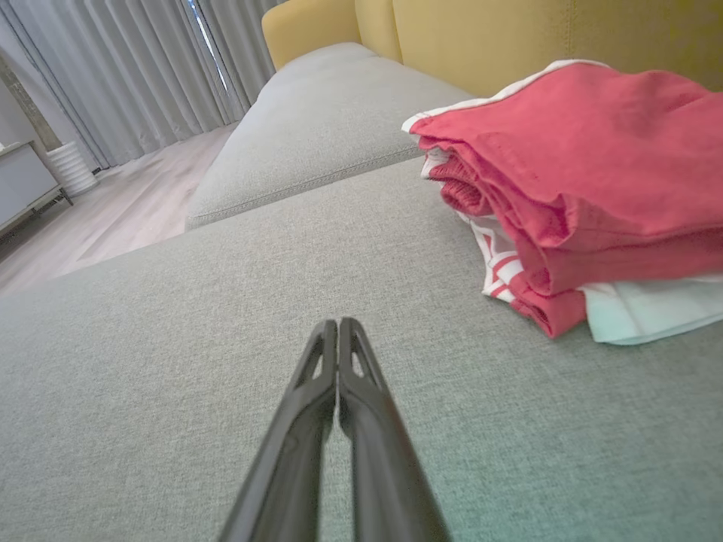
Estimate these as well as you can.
Q1. What's the spatial distance between the spot at <593, 469> and the garment near <611, 189>?
a. 22 millimetres b. 109 millimetres c. 64 millimetres d. 38 millimetres
A1. b. 109 millimetres

Q2. Is the garment near <611, 189> more distant from the camera than 400 millimetres?
a. No b. Yes
A2. a. No

Q3. Which is farther out, the spot at <16, 219> or the spot at <698, 199>?
a. the spot at <698, 199> b. the spot at <16, 219>
A3. b. the spot at <16, 219>

Q4. How far does the spot at <669, 30> lie from the point of view of this shot?
a. 703 millimetres b. 313 millimetres c. 470 millimetres
A4. c. 470 millimetres

Q5. what is distance of the spot at <257, 373> to the camera
a. 784 millimetres b. 384 millimetres c. 1603 millimetres d. 188 millimetres
A5. d. 188 millimetres

